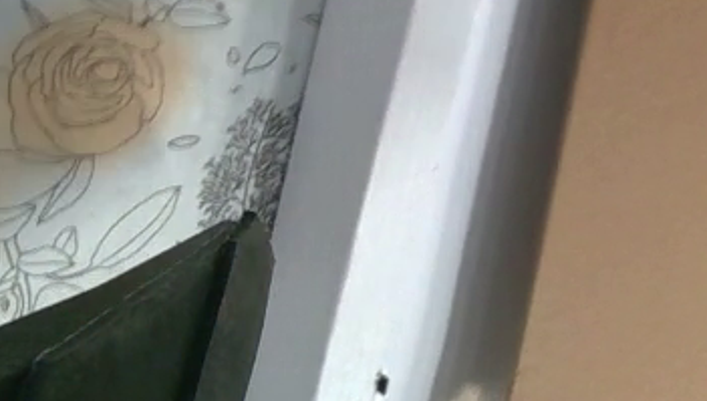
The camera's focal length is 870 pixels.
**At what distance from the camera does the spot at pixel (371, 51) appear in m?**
0.170

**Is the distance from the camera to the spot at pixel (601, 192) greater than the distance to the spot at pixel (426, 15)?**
Yes.

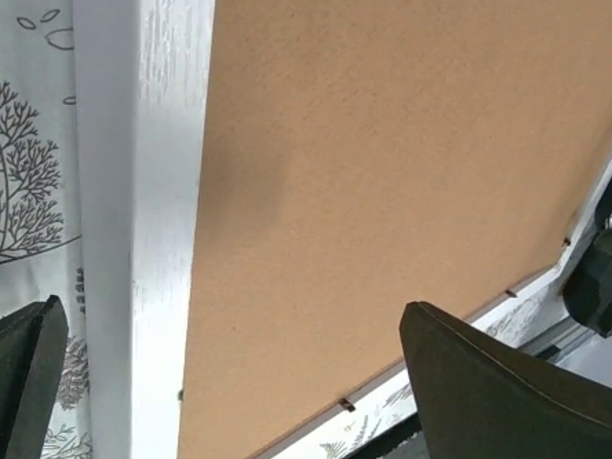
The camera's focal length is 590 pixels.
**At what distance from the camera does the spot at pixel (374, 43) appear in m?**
0.168

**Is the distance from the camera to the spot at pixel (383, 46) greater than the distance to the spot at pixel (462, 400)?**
Yes.

